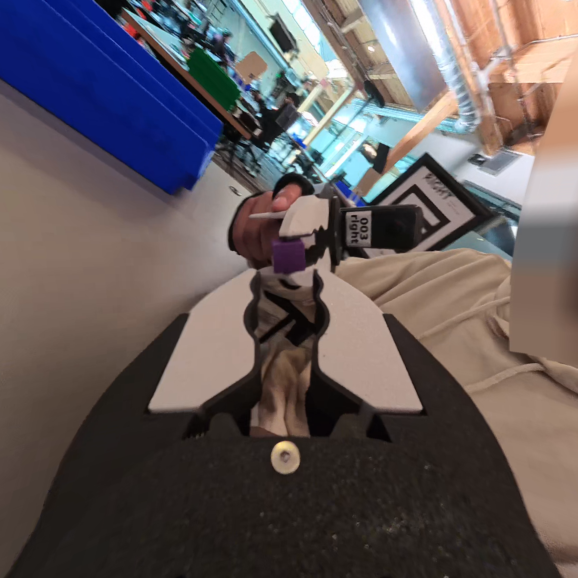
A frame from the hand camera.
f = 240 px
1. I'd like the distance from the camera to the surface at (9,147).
22.9 cm
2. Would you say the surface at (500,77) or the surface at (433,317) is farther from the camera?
the surface at (500,77)
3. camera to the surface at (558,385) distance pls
25.5 cm
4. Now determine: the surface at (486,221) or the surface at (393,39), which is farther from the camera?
the surface at (393,39)
